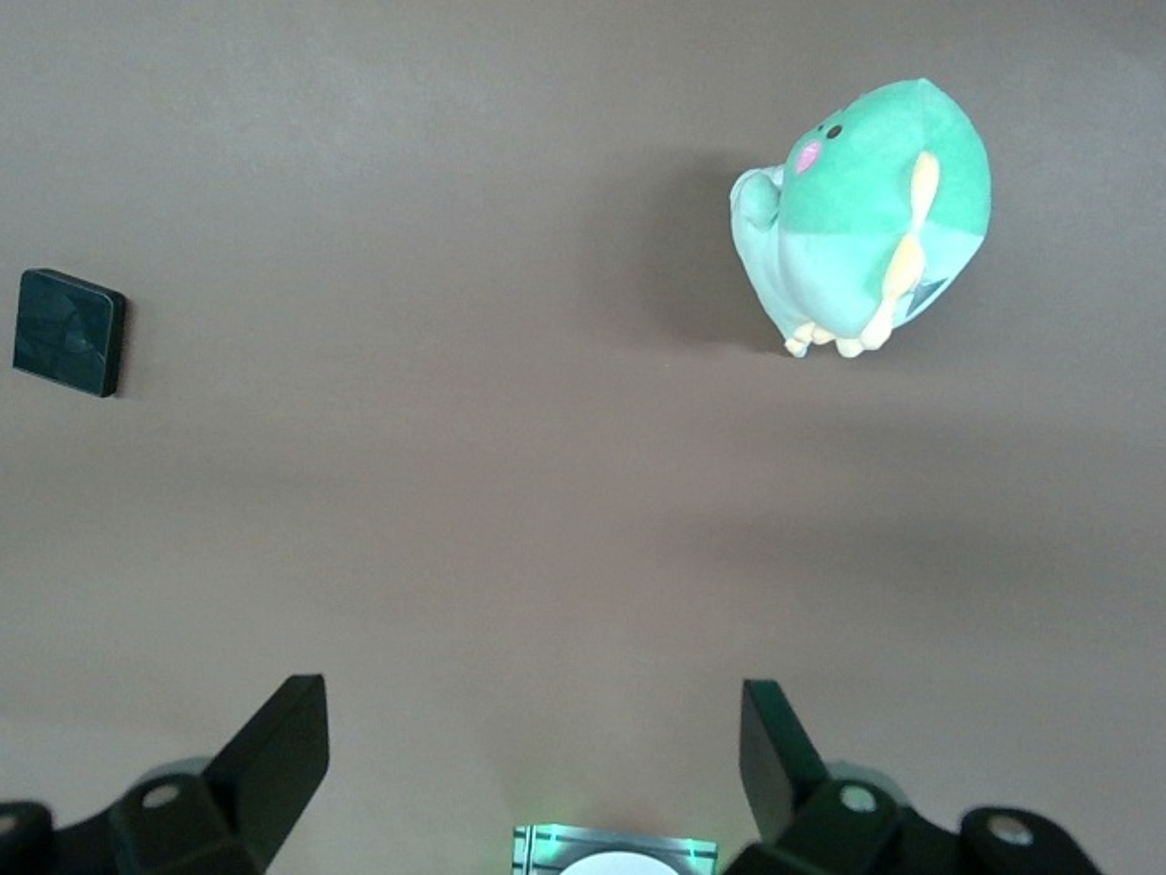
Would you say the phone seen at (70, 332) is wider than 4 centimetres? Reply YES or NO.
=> YES
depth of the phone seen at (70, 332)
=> around 53.9 centimetres
